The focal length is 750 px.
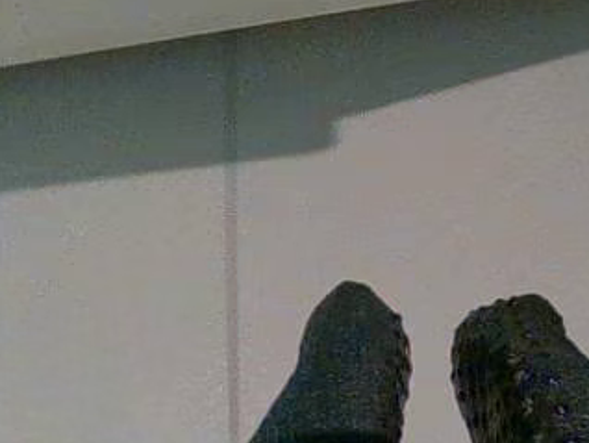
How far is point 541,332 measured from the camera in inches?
3.16

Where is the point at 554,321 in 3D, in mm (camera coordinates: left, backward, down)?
(-31, -86, 12)

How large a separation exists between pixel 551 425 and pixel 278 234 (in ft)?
2.187

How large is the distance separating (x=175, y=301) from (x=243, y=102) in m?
0.216

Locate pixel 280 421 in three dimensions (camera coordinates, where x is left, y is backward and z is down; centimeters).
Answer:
(0.1, -7.1, 1.9)

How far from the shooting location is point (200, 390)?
27.69 inches

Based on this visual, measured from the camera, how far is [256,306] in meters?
0.713

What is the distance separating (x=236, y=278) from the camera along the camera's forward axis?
28.71 inches

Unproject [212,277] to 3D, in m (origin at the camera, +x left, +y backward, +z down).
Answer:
(0.079, -0.738, 0.055)

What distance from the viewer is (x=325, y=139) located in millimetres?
747

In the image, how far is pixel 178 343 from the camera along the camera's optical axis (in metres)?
0.726

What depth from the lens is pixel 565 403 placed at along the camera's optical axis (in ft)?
0.221

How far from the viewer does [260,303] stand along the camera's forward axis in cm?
71.3

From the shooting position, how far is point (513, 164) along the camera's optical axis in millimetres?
680

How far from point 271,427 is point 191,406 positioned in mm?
655
